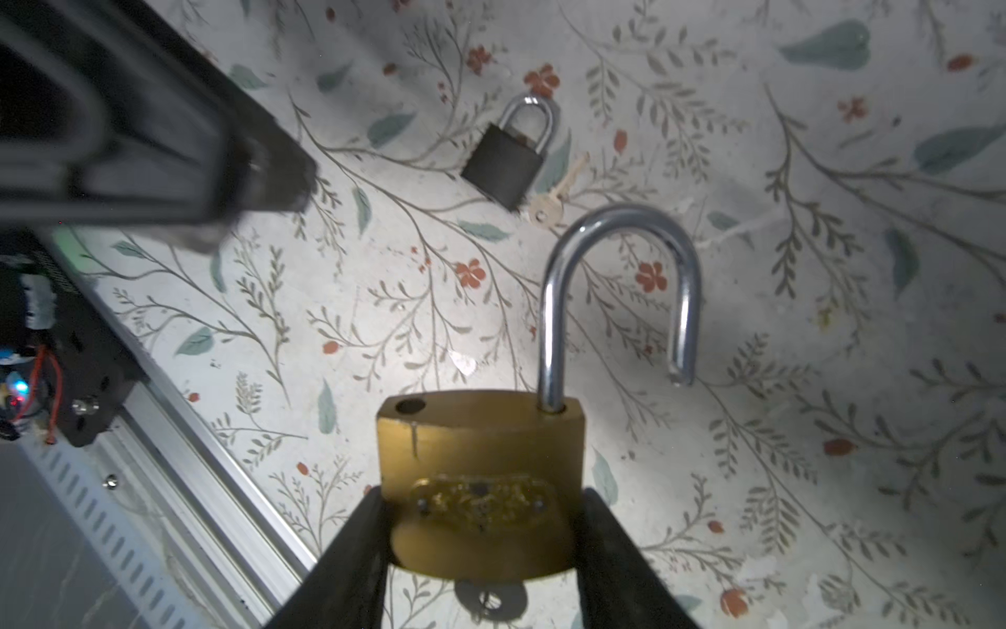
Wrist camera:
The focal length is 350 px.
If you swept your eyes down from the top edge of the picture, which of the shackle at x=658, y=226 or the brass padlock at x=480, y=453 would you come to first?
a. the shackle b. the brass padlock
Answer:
a
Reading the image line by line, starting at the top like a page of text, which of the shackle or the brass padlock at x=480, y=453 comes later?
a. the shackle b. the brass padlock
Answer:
b
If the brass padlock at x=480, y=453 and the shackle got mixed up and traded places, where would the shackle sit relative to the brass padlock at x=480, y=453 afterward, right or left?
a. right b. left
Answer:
b
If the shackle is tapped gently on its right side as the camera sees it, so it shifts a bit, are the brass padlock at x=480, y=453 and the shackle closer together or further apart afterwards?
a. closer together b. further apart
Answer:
a
